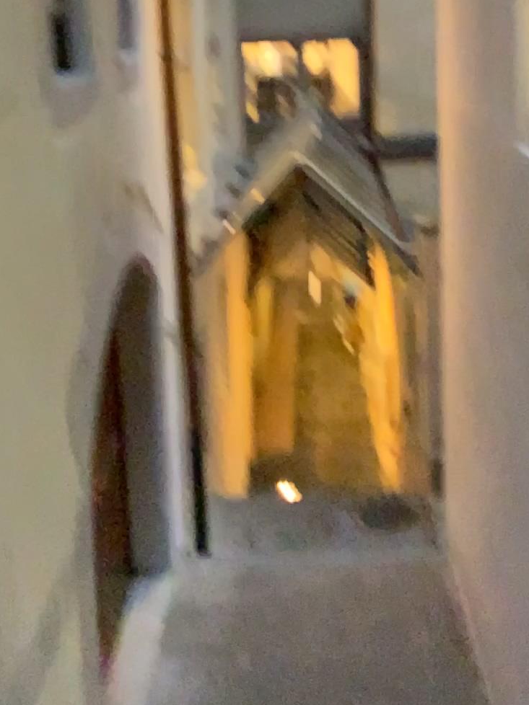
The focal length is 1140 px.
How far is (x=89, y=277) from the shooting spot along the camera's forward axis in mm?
4643

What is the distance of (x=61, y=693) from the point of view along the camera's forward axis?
160 inches

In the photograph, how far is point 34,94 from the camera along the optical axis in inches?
144

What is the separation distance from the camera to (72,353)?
4.29 meters
